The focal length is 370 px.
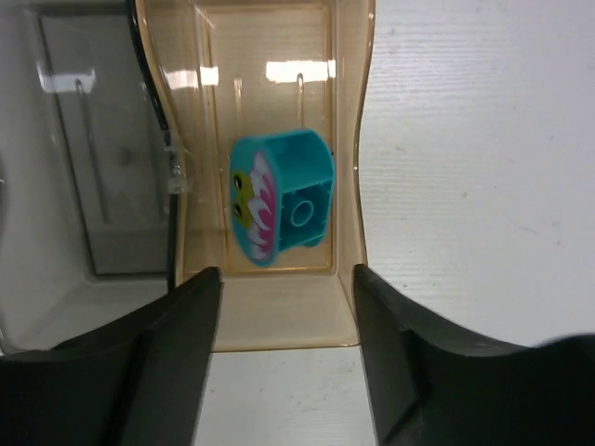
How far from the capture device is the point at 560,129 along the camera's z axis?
0.20 meters

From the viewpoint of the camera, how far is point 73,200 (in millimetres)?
200

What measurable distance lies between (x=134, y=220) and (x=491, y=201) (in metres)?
0.20

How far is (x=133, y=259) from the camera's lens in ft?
0.70

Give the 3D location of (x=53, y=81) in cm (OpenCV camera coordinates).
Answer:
(-12.4, -7.3, 18.3)

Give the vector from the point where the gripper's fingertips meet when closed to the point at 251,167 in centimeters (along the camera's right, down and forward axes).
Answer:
(-1.5, -4.4, 0.7)

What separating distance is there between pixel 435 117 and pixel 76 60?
0.19 m

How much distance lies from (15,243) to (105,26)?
0.13m

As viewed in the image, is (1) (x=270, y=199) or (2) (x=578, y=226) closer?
(1) (x=270, y=199)

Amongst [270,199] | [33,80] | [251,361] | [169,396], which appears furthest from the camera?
[251,361]

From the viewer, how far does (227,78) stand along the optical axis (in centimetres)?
18.6

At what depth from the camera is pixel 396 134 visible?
0.20 m

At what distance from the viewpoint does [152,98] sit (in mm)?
138

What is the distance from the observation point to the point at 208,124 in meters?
0.19

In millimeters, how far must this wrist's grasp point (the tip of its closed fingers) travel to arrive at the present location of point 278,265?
70

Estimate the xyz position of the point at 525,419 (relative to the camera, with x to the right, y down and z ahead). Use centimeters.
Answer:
(2.5, 2.2, 4.1)

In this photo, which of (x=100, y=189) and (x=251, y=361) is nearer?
(x=100, y=189)

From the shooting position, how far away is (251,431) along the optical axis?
0.26m

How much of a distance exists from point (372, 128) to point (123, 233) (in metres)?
0.15

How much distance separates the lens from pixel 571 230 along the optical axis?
21.8 cm

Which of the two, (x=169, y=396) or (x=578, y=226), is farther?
(x=578, y=226)

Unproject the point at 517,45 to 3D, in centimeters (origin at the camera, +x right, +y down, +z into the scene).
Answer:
(11.2, -9.2, 18.6)

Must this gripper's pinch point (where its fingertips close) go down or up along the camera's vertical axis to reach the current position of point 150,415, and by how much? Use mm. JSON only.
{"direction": "down", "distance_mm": 22}

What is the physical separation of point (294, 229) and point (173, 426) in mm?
87

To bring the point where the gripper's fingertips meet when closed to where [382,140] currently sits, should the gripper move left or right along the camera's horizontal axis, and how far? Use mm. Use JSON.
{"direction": "right", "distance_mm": 50}

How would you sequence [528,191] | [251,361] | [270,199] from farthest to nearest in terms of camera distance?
[251,361] > [528,191] > [270,199]

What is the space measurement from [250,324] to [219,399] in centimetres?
10.5
